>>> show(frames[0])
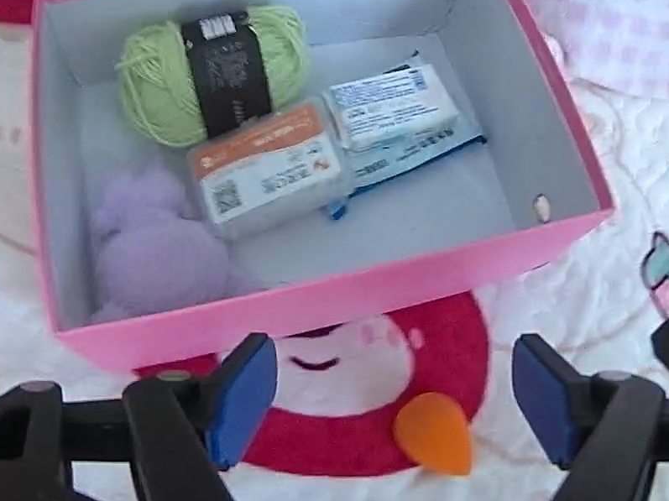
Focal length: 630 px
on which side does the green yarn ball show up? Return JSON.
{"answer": "left"}

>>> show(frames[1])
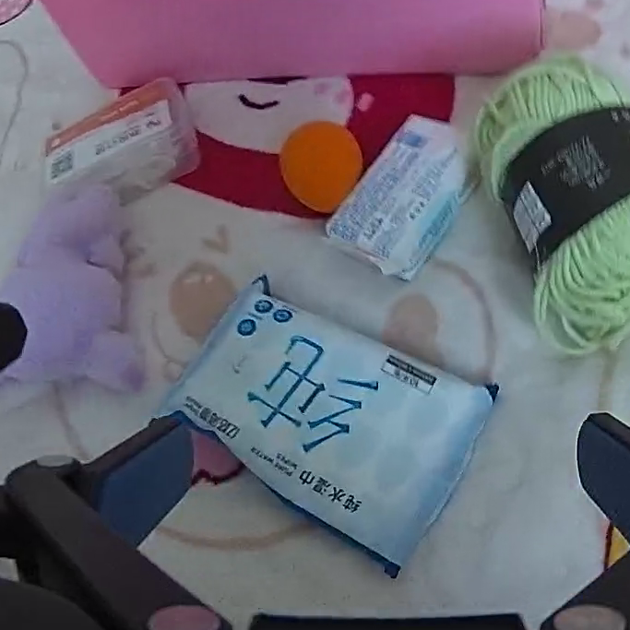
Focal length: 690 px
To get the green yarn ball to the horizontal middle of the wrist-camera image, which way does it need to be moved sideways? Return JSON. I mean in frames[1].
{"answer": "left"}

